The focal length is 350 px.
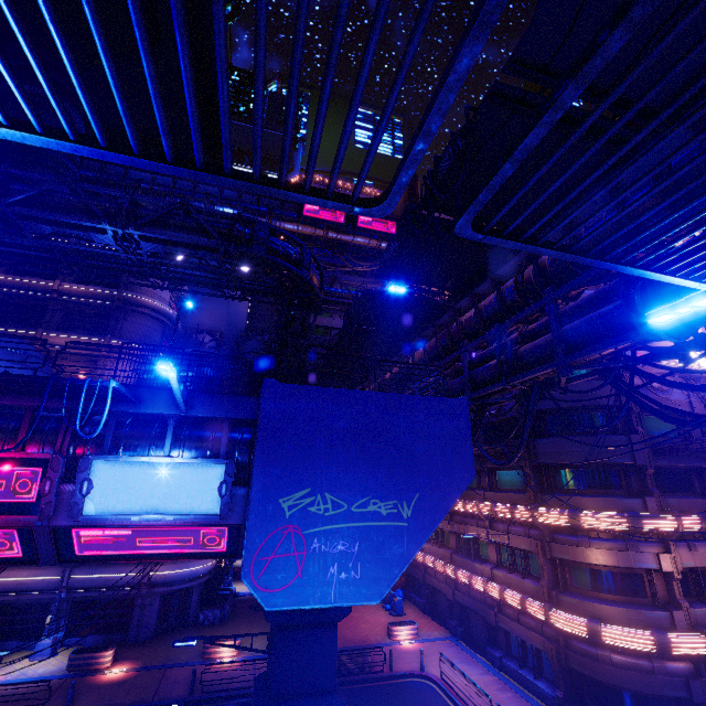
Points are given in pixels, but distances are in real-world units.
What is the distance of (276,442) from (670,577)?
19553 millimetres

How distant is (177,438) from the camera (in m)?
10.3

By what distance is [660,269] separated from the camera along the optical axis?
3199 millimetres

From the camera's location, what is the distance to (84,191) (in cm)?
4372

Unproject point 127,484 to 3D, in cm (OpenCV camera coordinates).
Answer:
(-586, 343, 917)

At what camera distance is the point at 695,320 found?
8.05 metres

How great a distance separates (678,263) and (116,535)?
12.5m

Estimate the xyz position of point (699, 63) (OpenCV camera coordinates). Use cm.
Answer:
(725, -605, 738)

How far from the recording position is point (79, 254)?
23.2 m

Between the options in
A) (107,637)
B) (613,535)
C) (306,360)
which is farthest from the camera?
(306,360)

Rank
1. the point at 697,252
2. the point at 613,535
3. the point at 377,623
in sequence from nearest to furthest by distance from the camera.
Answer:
the point at 697,252
the point at 613,535
the point at 377,623

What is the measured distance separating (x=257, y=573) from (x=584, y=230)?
44.6ft

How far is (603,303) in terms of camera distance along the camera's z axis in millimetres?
10750

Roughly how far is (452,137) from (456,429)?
894 cm

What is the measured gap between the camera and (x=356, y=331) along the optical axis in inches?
837

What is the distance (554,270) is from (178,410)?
1259 cm

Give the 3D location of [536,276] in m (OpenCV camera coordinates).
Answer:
(6.30, -2.63, 12.10)

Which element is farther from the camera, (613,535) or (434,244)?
(613,535)

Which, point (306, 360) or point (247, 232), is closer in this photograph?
point (247, 232)

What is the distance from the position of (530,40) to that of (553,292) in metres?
6.65

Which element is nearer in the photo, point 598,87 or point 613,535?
point 598,87

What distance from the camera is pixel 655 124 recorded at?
6.22 feet

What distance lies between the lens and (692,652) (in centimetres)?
1480
